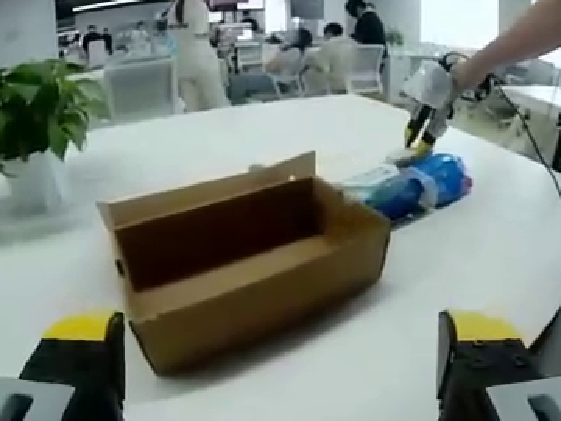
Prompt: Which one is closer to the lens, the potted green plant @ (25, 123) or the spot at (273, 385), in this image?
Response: spot at (273, 385)

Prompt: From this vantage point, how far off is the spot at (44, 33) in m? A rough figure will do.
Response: 3.74

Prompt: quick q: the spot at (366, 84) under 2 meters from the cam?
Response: nope

